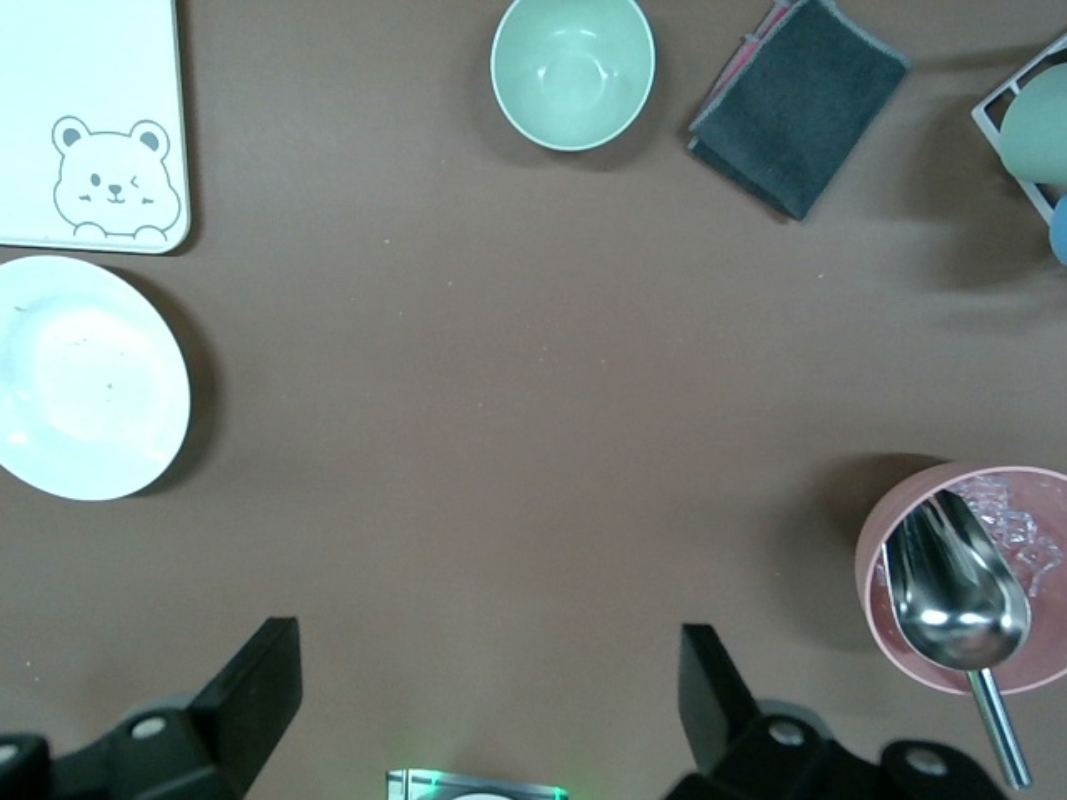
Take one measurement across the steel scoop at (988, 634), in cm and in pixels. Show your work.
True size ≈ 7.9 cm
Edges: (942, 665), (1028, 610)
Size in pixels = √((1028 − 942)² + (665 − 610)²) = 102 px
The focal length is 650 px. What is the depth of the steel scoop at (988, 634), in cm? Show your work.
Distance = focal length × true size ÷ size in pixels = 650 × 7.9 ÷ 102 = 50.3 cm
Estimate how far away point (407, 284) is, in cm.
57.0
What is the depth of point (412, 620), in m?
0.646
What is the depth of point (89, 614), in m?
0.673
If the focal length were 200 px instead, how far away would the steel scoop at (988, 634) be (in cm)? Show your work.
Distance = focal length × true size ÷ size in pixels = 200 × 7.9 ÷ 102 = 15.5 cm
